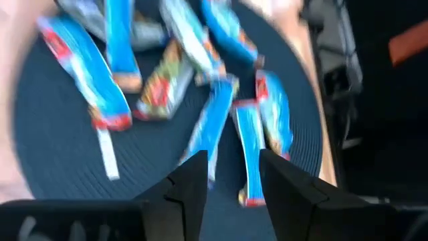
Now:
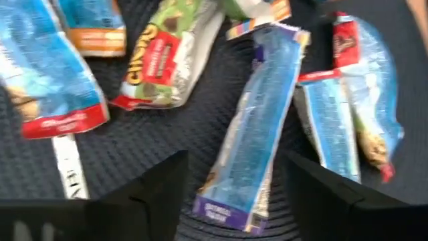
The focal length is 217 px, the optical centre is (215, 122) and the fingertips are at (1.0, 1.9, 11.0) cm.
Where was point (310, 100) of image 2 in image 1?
[239, 117]
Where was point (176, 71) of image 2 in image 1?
[168, 100]
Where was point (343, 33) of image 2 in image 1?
[260, 81]
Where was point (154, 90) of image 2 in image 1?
[157, 108]
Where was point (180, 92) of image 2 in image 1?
[170, 111]
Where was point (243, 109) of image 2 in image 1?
[201, 122]
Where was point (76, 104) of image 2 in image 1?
[117, 113]
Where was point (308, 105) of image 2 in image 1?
[238, 120]
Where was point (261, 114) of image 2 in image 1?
[211, 124]
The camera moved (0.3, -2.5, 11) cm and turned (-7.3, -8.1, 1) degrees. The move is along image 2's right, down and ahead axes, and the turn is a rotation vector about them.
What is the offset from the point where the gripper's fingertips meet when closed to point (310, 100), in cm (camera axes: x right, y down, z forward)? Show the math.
Match in image 1: (239, 117)
Lens distortion: small
Without the rotation = (239, 117) rotated by (7.3, 8.1, -1) degrees = (271, 88)
Shift in x = 271 - 310 = -39 px
Pixels from centre = 271 - 215 = 56 px
Depth = (focal length * move right - pixels from centre * move ahead) / shift = (217 * 0.3 - 56 * 11) / (-39) = (65.1 - 616) / (-39) = -550.9 / (-39) = 14.1 cm
Right of the camera = (x - centre x) * depth / focal length = (310 - 215) * 14.1 / 217 = 6.2 cm
Down from the camera = (y - centre y) * depth / focal length = (100 - 122) * 14.1 / 217 = -1.4 cm
Offset = (right, down, depth) - fingertips = (6.2, -1.4, 14.1) - (1.0, 1.9, 11.0) = (5.2, -3.3, 3.1) cm
Between the fingers? no
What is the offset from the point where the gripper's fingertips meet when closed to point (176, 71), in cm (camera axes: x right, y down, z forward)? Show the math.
Match in image 1: (168, 100)
Lens distortion: small
Without the rotation = (168, 100) rotated by (7.3, 8.1, -1) degrees = (198, 73)
Shift in x = 198 - 176 = 22 px
Pixels from centre = 198 - 215 = -17 px
Depth = (focal length * move right - pixels from centre * move ahead) / shift = (217 * 0.3 - (-17) * 11) / 22 = (65.1 - (-187)) / 22 = 252.1 / 22 = 11.5 cm
Right of the camera = (x - centre x) * depth / focal length = (176 - 215) * 11.5 / 217 = -2.1 cm
Down from the camera = (y - centre y) * depth / focal length = (71 - 122) * 11.5 / 217 = -2.7 cm
Offset = (right, down, depth) - fingertips = (-2.1, -2.7, 11.5) - (1.0, 1.9, 11.0) = (-3.1, -4.6, 0.5) cm
Between the fingers? no
